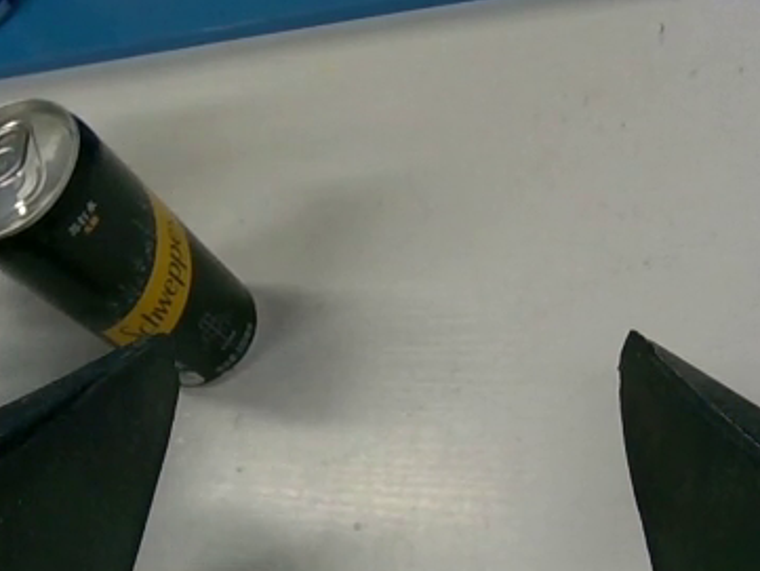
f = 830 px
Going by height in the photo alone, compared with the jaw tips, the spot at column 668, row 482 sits lower.
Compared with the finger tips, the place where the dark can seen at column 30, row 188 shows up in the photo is higher.
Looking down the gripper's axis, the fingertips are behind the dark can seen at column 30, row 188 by 0.100 m.
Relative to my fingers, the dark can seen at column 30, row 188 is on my left.
